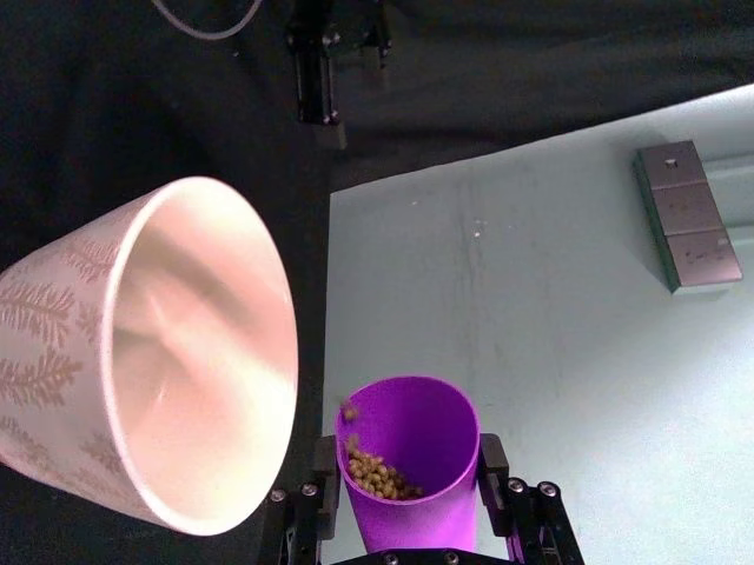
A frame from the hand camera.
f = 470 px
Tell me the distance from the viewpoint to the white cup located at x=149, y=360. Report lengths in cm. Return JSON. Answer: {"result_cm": 23}
